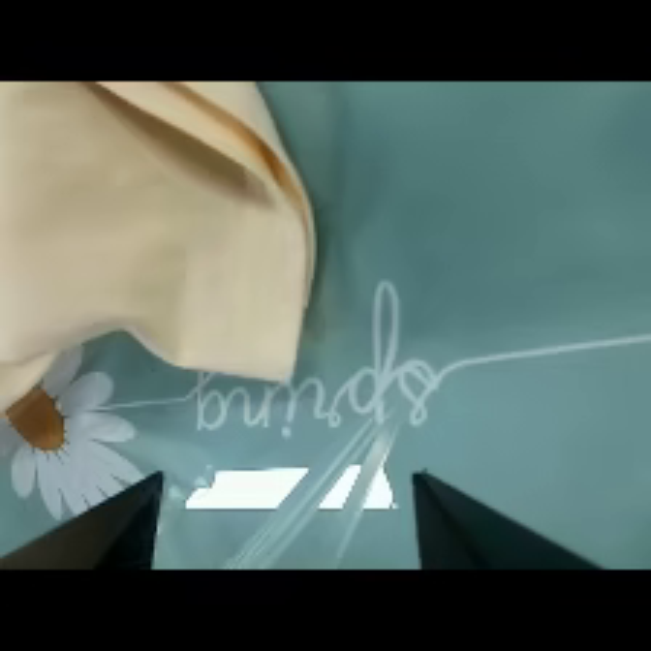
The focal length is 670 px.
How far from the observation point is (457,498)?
0.173m

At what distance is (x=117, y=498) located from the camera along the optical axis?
172 mm

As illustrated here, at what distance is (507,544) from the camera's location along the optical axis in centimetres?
14.3

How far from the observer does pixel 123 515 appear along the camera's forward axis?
0.525 feet

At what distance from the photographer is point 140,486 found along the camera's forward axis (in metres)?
0.181

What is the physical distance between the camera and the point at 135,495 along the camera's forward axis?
0.174 meters

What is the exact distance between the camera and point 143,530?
0.573ft

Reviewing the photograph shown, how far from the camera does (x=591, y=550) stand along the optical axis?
8.50 inches

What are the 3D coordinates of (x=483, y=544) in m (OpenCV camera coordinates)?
(0.044, 0.040, 0.146)

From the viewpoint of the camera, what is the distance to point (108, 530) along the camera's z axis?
151mm
